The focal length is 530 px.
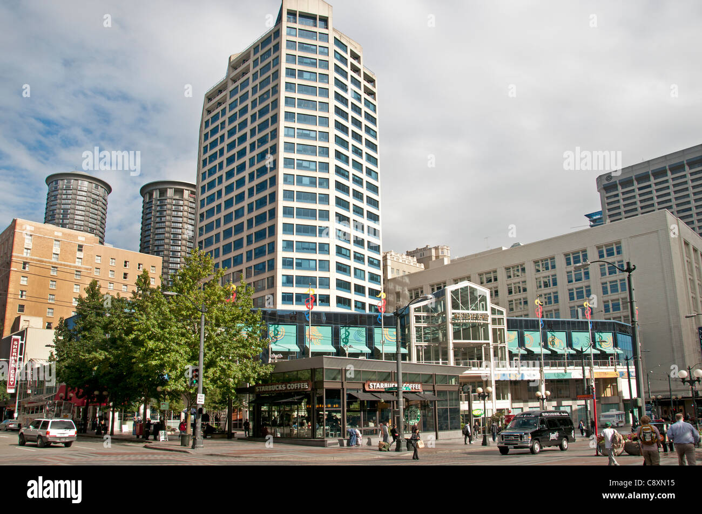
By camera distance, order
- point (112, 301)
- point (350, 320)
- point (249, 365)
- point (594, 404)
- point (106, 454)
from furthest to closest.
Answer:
1. point (350, 320)
2. point (112, 301)
3. point (249, 365)
4. point (594, 404)
5. point (106, 454)

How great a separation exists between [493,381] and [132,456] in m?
49.0

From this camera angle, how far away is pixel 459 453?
3083cm

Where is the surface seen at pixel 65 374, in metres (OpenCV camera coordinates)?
(-26.00, 10.72, 48.22)

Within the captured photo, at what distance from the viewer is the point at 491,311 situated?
6944cm

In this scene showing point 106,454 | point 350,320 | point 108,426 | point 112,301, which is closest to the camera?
point 106,454

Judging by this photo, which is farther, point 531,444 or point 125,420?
point 125,420

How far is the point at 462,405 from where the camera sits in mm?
63688

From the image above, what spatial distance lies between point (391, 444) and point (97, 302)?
31992 millimetres

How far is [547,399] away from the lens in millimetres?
74375

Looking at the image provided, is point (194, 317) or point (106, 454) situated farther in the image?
point (194, 317)

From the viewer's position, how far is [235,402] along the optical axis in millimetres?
49844

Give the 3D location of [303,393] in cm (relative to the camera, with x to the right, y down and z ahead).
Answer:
(-362, 1035, 4009)

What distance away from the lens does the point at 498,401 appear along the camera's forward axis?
68.9 meters

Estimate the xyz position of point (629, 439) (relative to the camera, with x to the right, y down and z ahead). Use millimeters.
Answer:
(12646, 8316, 24047)

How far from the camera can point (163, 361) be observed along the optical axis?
117 feet

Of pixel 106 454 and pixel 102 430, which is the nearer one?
pixel 106 454

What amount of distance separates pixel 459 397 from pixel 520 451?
68.8 feet

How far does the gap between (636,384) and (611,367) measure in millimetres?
63900

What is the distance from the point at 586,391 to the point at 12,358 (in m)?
74.9

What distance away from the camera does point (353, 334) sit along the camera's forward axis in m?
68.2

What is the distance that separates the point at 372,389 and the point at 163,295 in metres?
18.3

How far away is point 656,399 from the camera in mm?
75438
